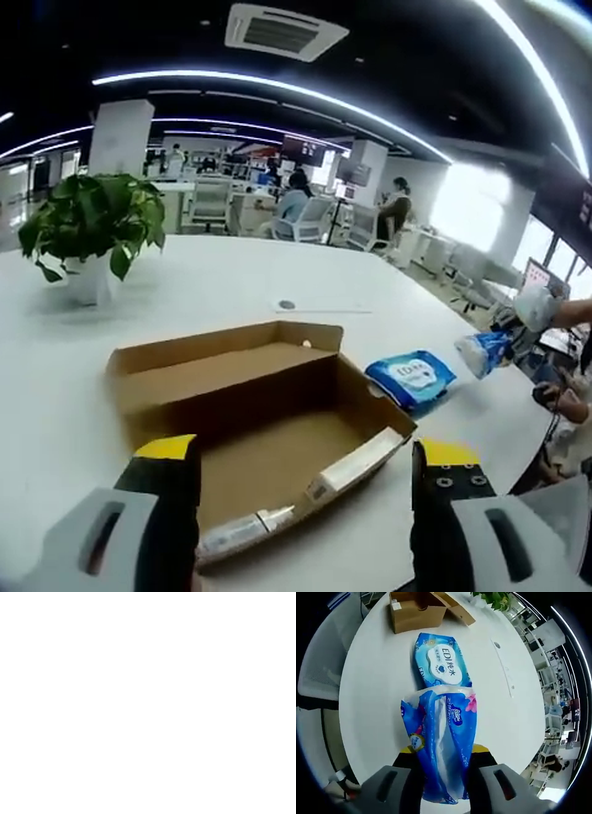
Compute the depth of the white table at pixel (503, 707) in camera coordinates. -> 29.9 centimeters
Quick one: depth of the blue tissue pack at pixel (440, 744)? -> 7.2 centimeters
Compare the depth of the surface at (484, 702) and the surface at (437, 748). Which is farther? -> The surface at (484, 702)
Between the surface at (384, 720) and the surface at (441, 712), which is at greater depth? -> The surface at (384, 720)
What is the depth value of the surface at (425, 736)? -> 7.6 centimeters
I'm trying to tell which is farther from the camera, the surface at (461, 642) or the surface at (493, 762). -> The surface at (461, 642)
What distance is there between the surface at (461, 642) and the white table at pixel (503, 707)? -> 27.1 centimeters
